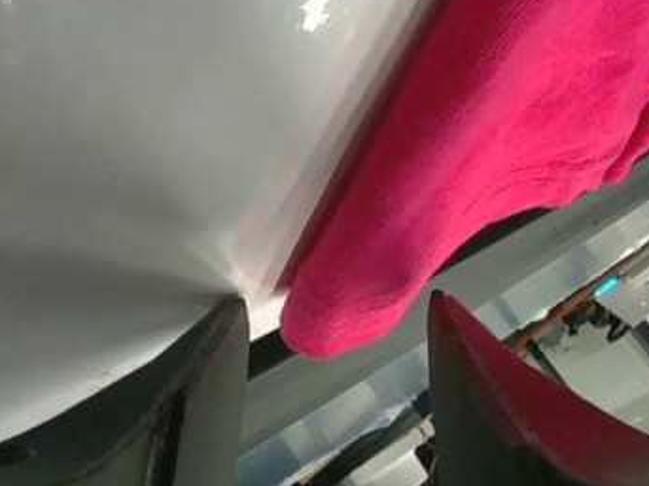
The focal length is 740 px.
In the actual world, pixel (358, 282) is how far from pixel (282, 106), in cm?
Roughly 5.4 cm.
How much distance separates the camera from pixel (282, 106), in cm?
Roughly 9.4 cm.
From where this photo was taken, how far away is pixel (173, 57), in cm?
Roughly 7.2 cm.
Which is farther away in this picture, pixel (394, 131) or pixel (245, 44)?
Pixel (394, 131).
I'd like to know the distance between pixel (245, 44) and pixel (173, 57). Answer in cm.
Roughly 0.9 cm.
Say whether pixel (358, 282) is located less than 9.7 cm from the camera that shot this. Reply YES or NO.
NO.
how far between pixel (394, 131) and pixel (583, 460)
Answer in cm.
Roughly 5.4 cm.
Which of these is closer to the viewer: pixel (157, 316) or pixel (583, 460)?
Pixel (583, 460).
